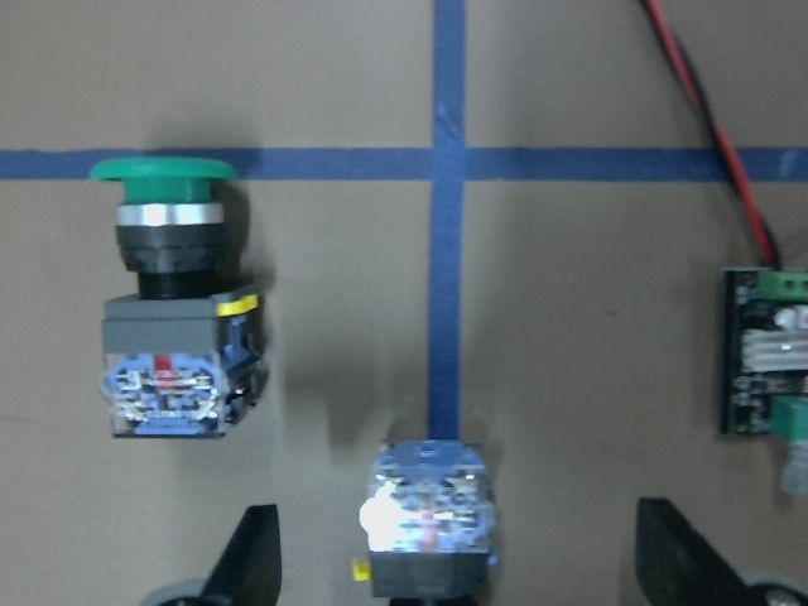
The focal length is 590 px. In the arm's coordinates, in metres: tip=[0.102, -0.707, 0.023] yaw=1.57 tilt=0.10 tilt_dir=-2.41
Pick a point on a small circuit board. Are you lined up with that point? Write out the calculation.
Small circuit board: pixel (764, 335)
Going straight down, the gripper lands at: (452, 515)
Gap right in the image: about 0.089 m
Gap up in the image: about 0.047 m
Image right, in the arm's axes = (cos(yaw), sin(yaw)) = (cos(1.57), sin(1.57)) = (0.001, 1.000)
Image up, in the arm's axes = (-sin(yaw), cos(yaw)) = (-1.000, 0.001)
Move = gap right * image right + gap up * image up = 0.089 * (0.001, 1.000) + 0.047 * (-1.000, 0.001) = (-0.047, 0.089) m
New position = tip + move = (0.102, -0.707) + (-0.047, 0.089) = (0.055, -0.618) m
Distance to move = sqrt((-0.047)^2 + 0.089^2) = 0.101 m
Lined up (within 0.02 m)? 0.101 >= 0.02, so no
